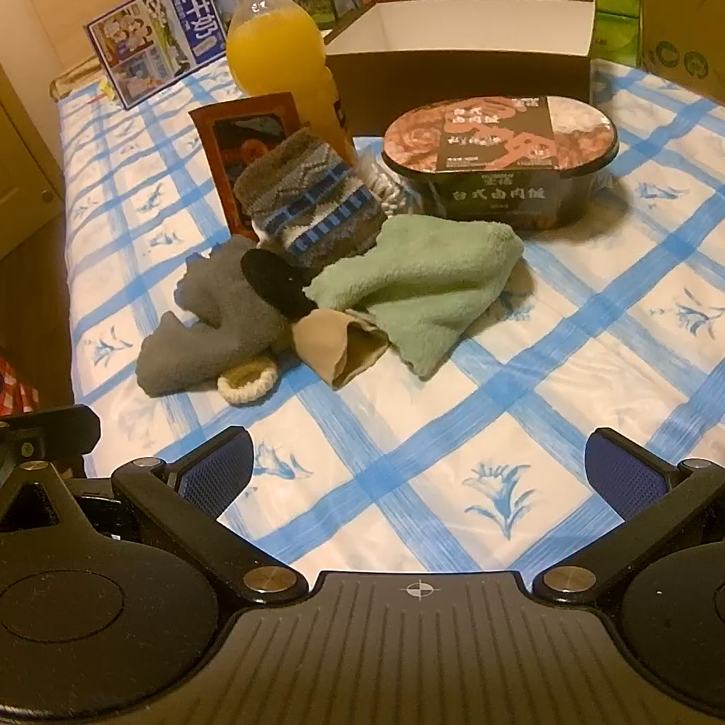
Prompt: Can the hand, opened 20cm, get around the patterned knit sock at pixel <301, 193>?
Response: Yep.

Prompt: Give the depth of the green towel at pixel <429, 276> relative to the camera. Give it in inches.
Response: About 15.0in.

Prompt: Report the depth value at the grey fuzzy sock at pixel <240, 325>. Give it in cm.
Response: Around 38.3cm.

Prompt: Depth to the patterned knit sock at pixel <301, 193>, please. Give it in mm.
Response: Depth: 416mm.

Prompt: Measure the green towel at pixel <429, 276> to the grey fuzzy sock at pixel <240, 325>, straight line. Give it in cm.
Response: About 15.2cm apart.

